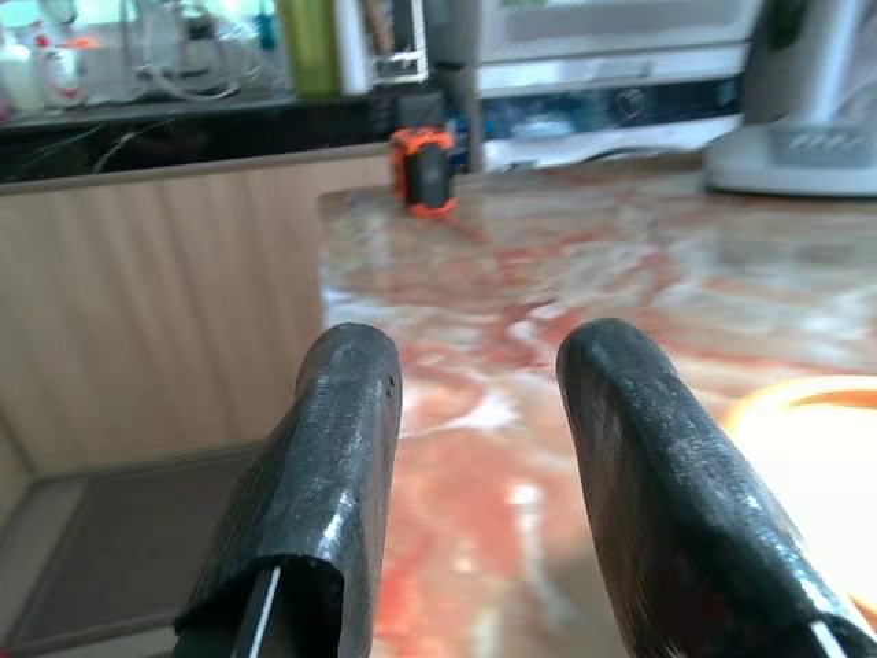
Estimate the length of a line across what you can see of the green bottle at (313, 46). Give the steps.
Actual span ≈ 8.5 cm
Edge pixels: (286, 49), (335, 45)
Span in the image = √((335 - 286)² + (49 - 45)²) = 49 px
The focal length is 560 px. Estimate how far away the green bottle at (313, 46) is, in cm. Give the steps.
Depth = focal length · actual span / span in the image = 560 · 8.5 / 49 = 97.1 cm
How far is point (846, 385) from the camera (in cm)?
22.5
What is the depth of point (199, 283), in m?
1.037
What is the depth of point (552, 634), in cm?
19.2
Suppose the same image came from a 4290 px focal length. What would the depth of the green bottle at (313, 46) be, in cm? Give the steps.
Depth = focal length · actual span / span in the image = 4290 · 8.5 / 49 = 744.2 cm
